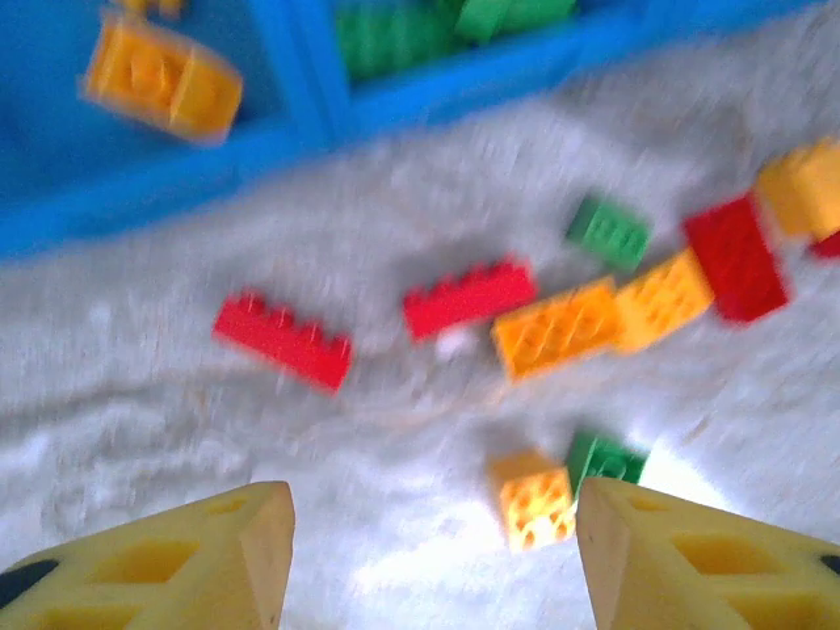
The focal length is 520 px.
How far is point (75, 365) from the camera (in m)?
0.256
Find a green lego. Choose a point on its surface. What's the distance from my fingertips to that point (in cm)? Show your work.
Where the fingertips would meet: pixel (433, 509), depth ≈ 9.3 cm
Green lego: pixel (601, 229), depth ≈ 25.0 cm
Forward = object depth - fingertip depth = 25.0 - 9.3 = 15.7 cm
Right of the fingertips ≈ 8.4 cm
Down from the fingertips ≈ -7.7 cm
Total distance = √(forward² + right² + down²) = √(15.7² + 8.4² + (-7.7)²) = 19.4 cm
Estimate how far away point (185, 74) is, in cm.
21.2
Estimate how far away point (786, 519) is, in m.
0.298
